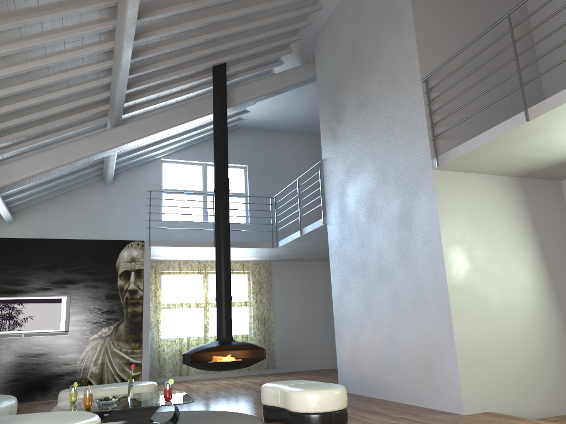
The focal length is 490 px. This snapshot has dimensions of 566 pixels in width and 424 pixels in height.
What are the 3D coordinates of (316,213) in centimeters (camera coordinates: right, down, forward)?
(83, 5, 1220)

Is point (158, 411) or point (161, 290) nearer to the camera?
point (158, 411)

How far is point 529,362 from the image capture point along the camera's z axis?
5.16 m

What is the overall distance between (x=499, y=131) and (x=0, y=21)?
4721 mm

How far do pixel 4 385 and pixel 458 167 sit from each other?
7.34 metres

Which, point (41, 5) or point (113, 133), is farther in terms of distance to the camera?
point (113, 133)

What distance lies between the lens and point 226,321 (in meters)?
6.90

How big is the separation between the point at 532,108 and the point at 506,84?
2.18m

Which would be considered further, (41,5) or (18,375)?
(18,375)

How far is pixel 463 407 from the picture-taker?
15.6 feet

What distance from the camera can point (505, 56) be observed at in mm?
6199

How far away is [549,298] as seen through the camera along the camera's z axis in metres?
5.48

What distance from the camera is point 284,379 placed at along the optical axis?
9269 millimetres

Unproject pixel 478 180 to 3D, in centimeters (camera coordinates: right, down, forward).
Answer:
(221, -36, 553)

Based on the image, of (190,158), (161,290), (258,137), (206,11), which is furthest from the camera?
(161,290)

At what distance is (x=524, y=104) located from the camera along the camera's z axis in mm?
4192

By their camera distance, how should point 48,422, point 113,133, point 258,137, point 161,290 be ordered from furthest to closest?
1. point 161,290
2. point 258,137
3. point 113,133
4. point 48,422

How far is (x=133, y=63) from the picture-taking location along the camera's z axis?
6559 millimetres

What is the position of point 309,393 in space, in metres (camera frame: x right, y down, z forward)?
(0.23, 1.61, 4.34)

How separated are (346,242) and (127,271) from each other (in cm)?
404

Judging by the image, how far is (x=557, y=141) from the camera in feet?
15.3

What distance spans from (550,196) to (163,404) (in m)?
4.92

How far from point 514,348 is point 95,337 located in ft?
21.0
